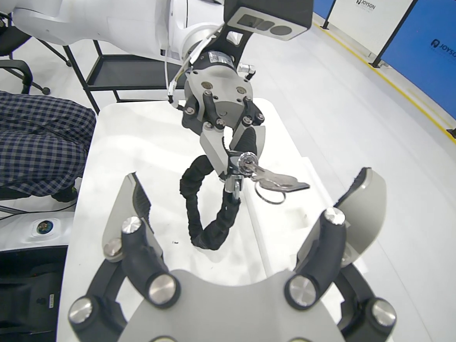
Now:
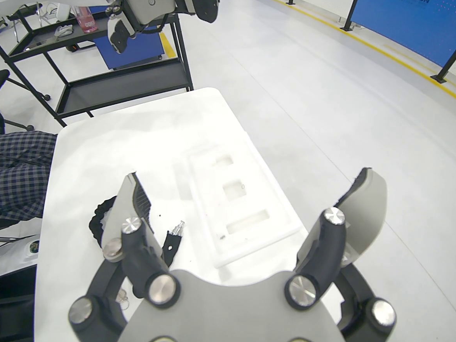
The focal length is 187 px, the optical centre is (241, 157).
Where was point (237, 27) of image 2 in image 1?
[271, 38]
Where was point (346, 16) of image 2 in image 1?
[377, 53]
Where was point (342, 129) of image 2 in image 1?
[360, 162]
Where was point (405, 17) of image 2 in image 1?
[434, 68]
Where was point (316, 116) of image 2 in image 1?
[337, 144]
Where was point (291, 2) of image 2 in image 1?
[325, 27]
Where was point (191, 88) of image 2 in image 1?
hidden
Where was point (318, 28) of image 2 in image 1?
[348, 58]
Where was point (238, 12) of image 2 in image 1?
hidden
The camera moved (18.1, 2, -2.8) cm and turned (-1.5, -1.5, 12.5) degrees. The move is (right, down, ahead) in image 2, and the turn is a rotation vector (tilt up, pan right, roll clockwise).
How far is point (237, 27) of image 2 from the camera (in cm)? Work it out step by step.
Same point in image 1: (271, 38)
Lens distortion: small
Without the rotation = (271, 38) rotated by (1.5, 1.5, -12.5) degrees = (249, 26)
Shift in x = 249 - 237 = 12 px
Pixels from centre = 249 - 241 = 8 px
Depth = (focal length · move right - pixels from centre · move ahead) / shift = (187 · 18.1 - 8 · (-2.8)) / 12 = (3384.7 - (-22.4)) / 12 = 3407.1 / 12 = 283.9 cm
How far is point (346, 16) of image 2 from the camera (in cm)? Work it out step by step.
Same point in image 1: (377, 53)
Lens distortion: too large to triangulate
Estimated depth ≈ 272.4 cm
